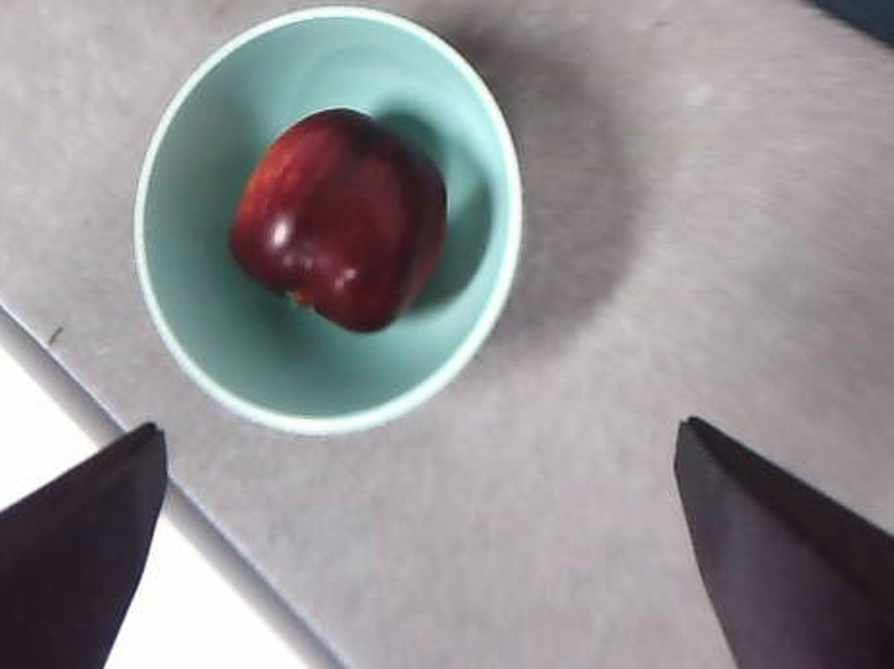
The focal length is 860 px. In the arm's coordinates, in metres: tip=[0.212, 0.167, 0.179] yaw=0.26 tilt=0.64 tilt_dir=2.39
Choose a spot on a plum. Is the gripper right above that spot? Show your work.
Plum: at (341, 220)
Where the gripper would land: (606, 414)
Error right in the image ≈ -0.065 m
Error up in the image ≈ 0.056 m
Image right, in the arm's axes = (cos(yaw), sin(yaw)) = (cos(0.26), sin(0.26)) = (0.966, 0.257)
Image up, in the arm's axes = (-sin(yaw), cos(yaw)) = (-0.257, 0.966)
Move = error right × image right + error up × image up = -0.065 × (0.966, 0.257) + 0.056 × (-0.257, 0.966) = (-0.077, 0.037) m
Target = tip + move = (0.212, 0.167) + (-0.077, 0.037) = (0.135, 0.204) m
Length of the move = √((-0.077)² + 0.037²) = 0.085 m
Lined up (within 0.02 m)? 0.085 ≥ 0.02, so no
